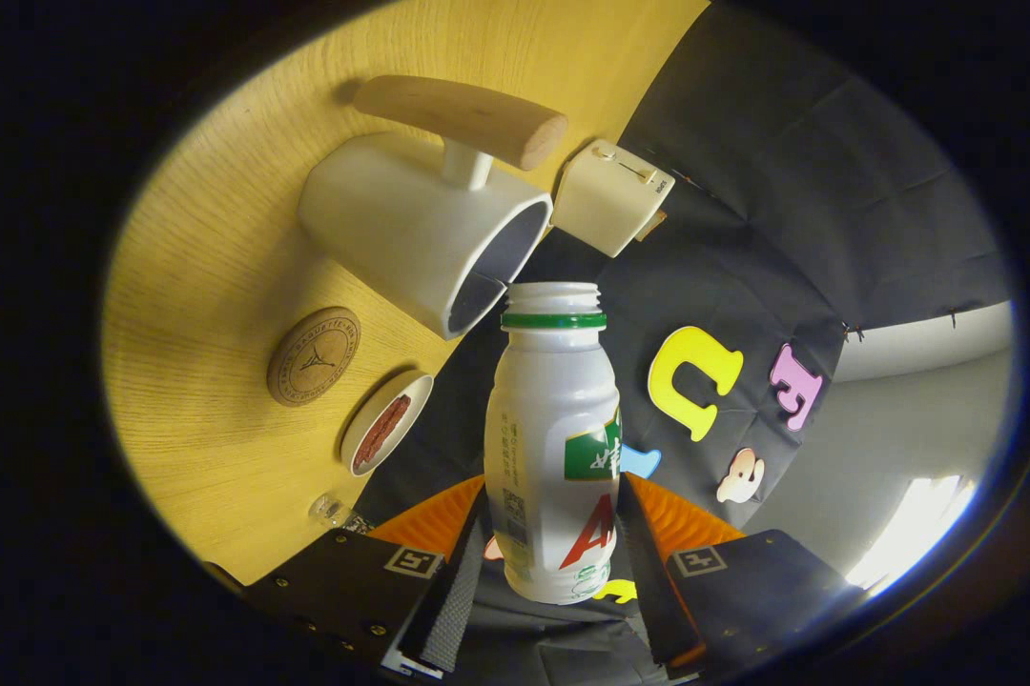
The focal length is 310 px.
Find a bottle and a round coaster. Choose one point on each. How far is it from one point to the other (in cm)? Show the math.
Bottle: at (555, 398), depth ≈ 9.3 cm
Round coaster: at (318, 346), depth ≈ 16.6 cm
Difference across the image ≈ 16.4 cm
Depth difference = 16.6 - 9.3 = 7.3 cm
Distance = sqrt(difference across the image^2 + depth difference^2) = sqrt(16.4^2 + 7.3^2) = 18.0 cm
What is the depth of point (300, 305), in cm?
13.3
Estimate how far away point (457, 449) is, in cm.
68.8
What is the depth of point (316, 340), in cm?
16.1
